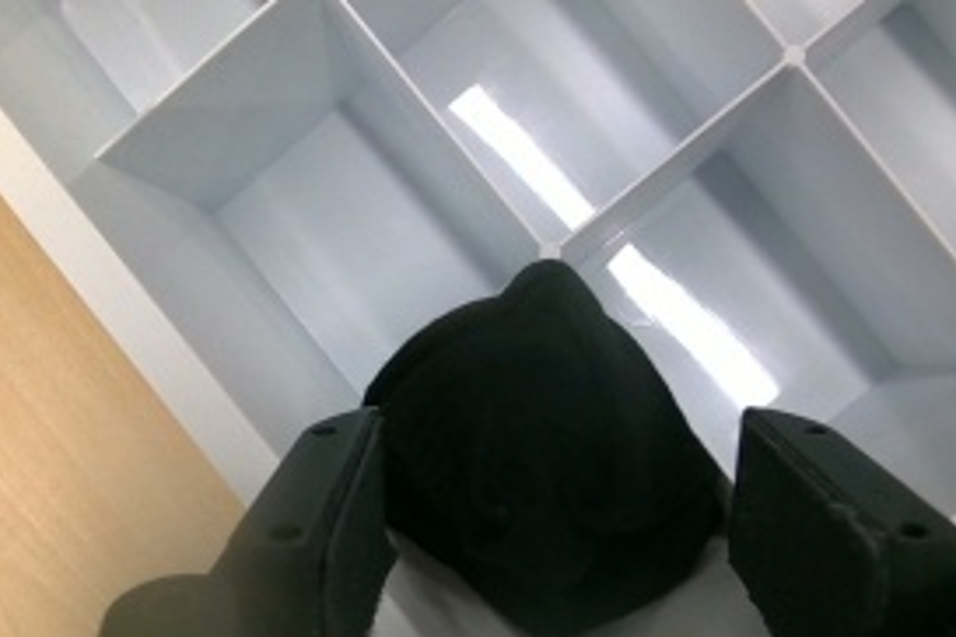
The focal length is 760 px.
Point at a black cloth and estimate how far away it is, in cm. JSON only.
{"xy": [551, 474], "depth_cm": 13.6}
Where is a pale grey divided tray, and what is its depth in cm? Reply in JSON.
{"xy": [884, 201], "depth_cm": 14.8}
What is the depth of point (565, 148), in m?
0.197
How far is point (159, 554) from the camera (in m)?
0.208
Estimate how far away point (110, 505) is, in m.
0.209
